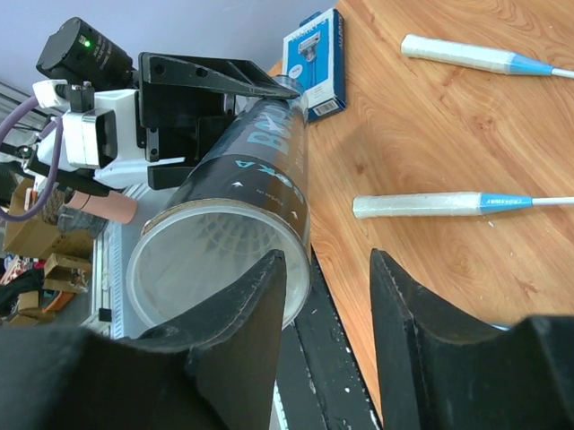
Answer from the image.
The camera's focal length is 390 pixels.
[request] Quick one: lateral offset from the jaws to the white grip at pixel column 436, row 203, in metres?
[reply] 0.126 metres right, more or less.
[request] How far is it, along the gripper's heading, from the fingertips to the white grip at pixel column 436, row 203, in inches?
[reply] 7.9 inches more.
